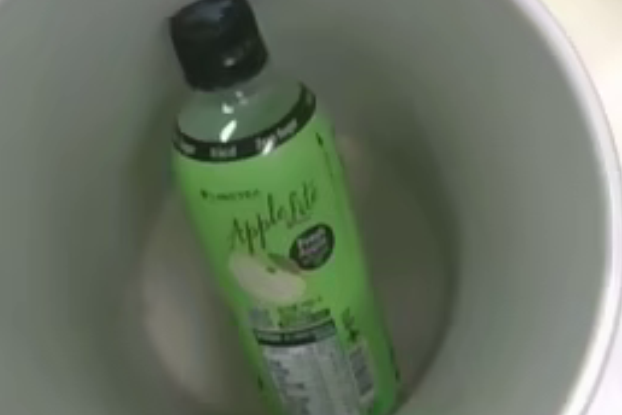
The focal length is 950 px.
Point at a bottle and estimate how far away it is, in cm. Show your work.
Pixel: (266, 189)
Opposite edges: (202, 243), (349, 195)
Size in the image = sqrt((349 - 202)**2 + (243 - 195)**2) = 155 px
Physical size ~ 5.9 cm
Depth = focal length * physical size / size in the image = 950 * 5.9 / 155 = 36.2 cm
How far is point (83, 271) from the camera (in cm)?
40.0
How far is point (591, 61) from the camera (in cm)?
49.9
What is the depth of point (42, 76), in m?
0.321
